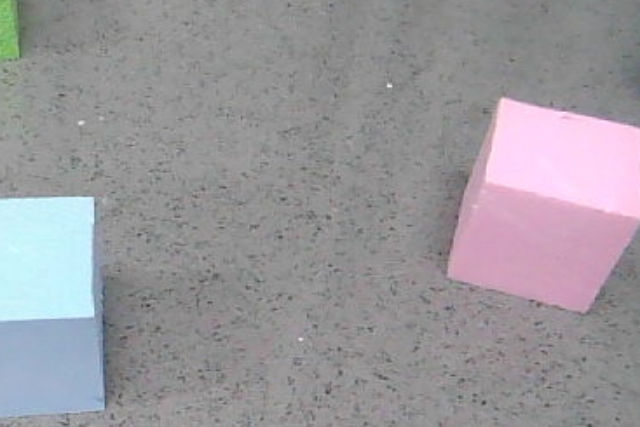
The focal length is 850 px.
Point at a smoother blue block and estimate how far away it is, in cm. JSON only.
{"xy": [11, 298], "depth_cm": 29.7}
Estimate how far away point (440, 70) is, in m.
0.499
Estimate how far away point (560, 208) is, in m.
0.346
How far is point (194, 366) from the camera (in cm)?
35.6
